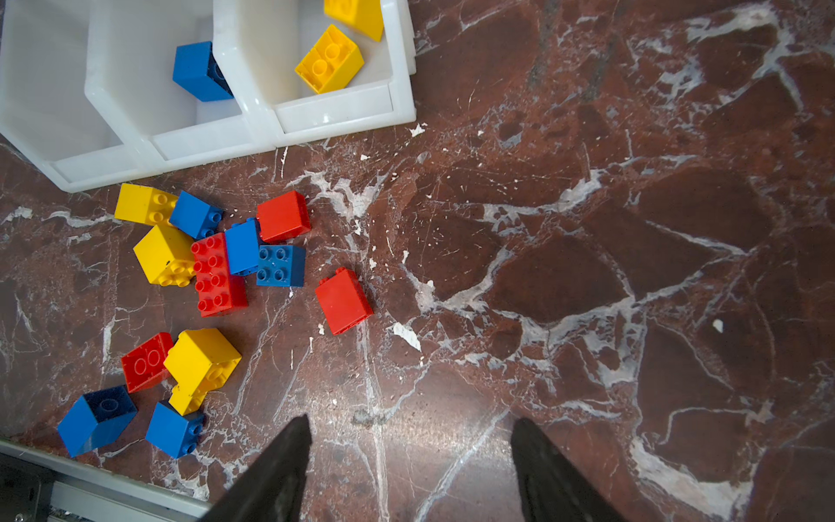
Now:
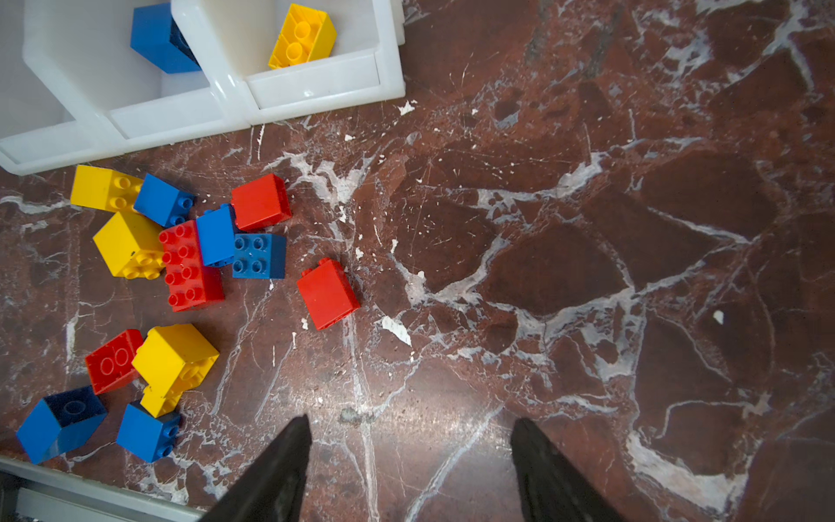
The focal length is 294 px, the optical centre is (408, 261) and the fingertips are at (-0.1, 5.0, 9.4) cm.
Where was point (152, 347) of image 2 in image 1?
[183, 349]
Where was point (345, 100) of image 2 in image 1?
[361, 124]
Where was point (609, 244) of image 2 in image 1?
[610, 255]
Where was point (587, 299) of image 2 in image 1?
[589, 307]
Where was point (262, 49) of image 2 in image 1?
[287, 81]
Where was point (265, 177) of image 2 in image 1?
[287, 193]
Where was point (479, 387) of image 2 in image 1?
[485, 392]
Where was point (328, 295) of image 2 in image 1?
[343, 302]
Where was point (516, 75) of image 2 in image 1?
[518, 99]
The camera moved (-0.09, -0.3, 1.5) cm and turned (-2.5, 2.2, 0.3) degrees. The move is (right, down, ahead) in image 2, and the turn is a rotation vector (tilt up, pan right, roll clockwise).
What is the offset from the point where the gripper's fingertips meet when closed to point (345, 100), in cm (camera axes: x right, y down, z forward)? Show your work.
Same point in image 1: (361, 124)
Lens distortion: small
Without the rotation = (361, 124) rotated by (2.5, -2.2, -0.3) degrees = (347, 107)
Parallax in y = 107 - 100 = 7 px, too small to triangulate
Depth by eye ≈ 20.4 cm
Right of the camera ≈ -4.3 cm
Down from the camera ≈ -10.5 cm
From the fingertips = (right, down, depth) - fingertips = (-4.3, -10.5, 20.4) - (-0.1, 5.0, 9.4) = (-4.2, -15.5, 11.0) cm
Between the fingers? no
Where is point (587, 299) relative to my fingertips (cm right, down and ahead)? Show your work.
Same point in image 1: (589, 307)
Lens distortion: small
Without the rotation = (589, 307) rotated by (2.5, -2.2, -0.3) degrees = (573, 292)
Parallax in x = 573 - 587 = -14 px
Pixels from centre = 573 - 408 = 165 px
Depth = (focal length · move right - pixels from centre · move ahead) / parallax = (294 · (-0.09) - 165 · 1.5) / (-14) = (-26.46 - 247.5) / (-14) = -273.96 / (-14) = 19.6 cm
Right of the camera ≈ 12.0 cm
Down from the camera ≈ 2.3 cm
From the fingertips = (right, down, depth) - fingertips = (12.0, 2.3, 19.6) - (-0.1, 5.0, 9.4) = (12.1, -2.7, 10.2) cm
Between the fingers? no
